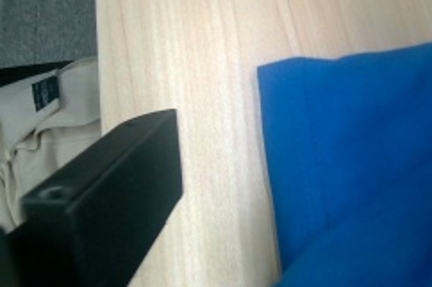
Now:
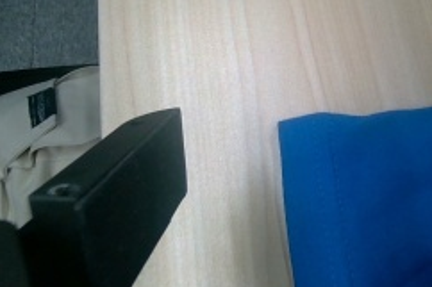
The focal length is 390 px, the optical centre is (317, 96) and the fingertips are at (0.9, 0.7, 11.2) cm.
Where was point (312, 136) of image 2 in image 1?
[288, 78]
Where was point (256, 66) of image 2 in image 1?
[238, 21]
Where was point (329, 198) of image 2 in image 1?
[303, 130]
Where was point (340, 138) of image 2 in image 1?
[313, 78]
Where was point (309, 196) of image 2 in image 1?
[286, 129]
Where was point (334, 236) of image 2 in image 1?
[308, 162]
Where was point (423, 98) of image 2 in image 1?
[389, 42]
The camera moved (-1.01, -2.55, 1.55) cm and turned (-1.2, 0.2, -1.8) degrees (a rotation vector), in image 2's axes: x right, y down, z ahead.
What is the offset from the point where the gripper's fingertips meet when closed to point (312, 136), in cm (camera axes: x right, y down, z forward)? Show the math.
Match in image 1: (288, 78)
Lens distortion: small
Corrected for the turn = (288, 78) rotated by (1.2, -0.2, 1.8) degrees = (287, 69)
Shift in y = 69 - 136 = -67 px
Pixels from centre = 69 - 96 = -27 px
Depth = (focal length * move down - pixels from centre * move ahead) / shift = (390 * (-2.55) - (-27) * 1.55) / (-67) = (-994.5 - (-41.85)) / (-67) = -952.65 / (-67) = 14.2 cm
Right of the camera = (x - centre x) * depth / focal length = (312 - 317) * 14.2 / 390 = -0.2 cm
Down from the camera = (y - centre y) * depth / focal length = (136 - 96) * 14.2 / 390 = 1.5 cm
Offset = (right, down, depth) - fingertips = (-0.2, 1.5, 14.2) - (0.9, 0.7, 11.2) = (-1.1, 0.8, 3.0) cm
Is that point where the fingertips would close? no
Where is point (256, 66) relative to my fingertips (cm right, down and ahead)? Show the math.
Match in image 1: (238, 21)
Lens distortion: small
Corrected for the turn = (238, 21) rotated by (1.2, -0.2, 1.8) degrees = (239, 10)
Shift in y = 10 - 66 = -56 px
Pixels from centre = 10 - 96 = -86 px
Depth = (focal length * move down - pixels from centre * move ahead) / shift = (390 * (-2.55) - (-86) * 1.55) / (-56) = (-994.5 - (-133.3)) / (-56) = -861.2 / (-56) = 15.4 cm
Right of the camera = (x - centre x) * depth / focal length = (256 - 317) * 15.4 / 390 = -2.4 cm
Down from the camera = (y - centre y) * depth / focal length = (66 - 96) * 15.4 / 390 = -1.2 cm
Offset = (right, down, depth) - fingertips = (-2.4, -1.2, 15.4) - (0.9, 0.7, 11.2) = (-3.3, -1.9, 4.2) cm
Is that point where the fingertips would close? no
